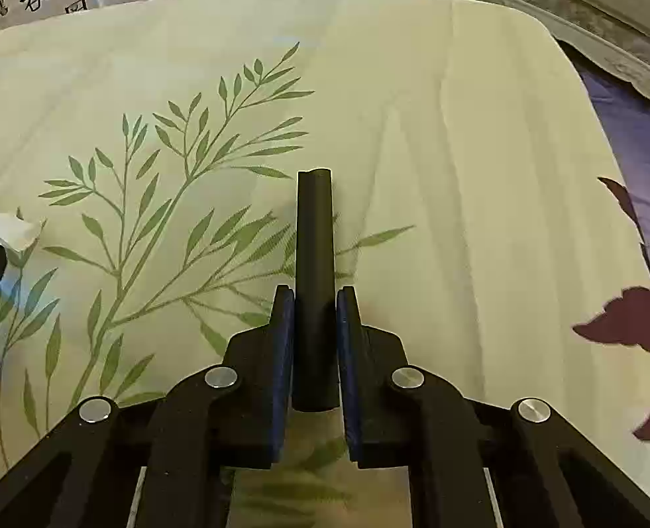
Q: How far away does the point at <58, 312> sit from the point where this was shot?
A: 13.6 centimetres from the camera.
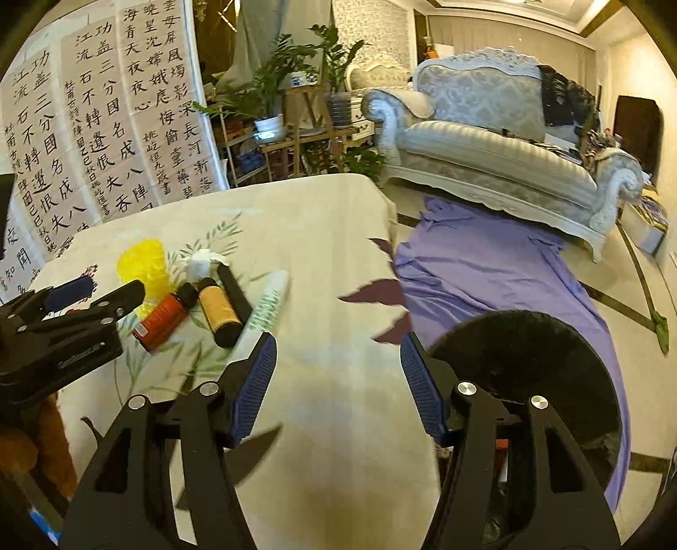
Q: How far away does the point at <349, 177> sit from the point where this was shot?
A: 38.1 centimetres from the camera.
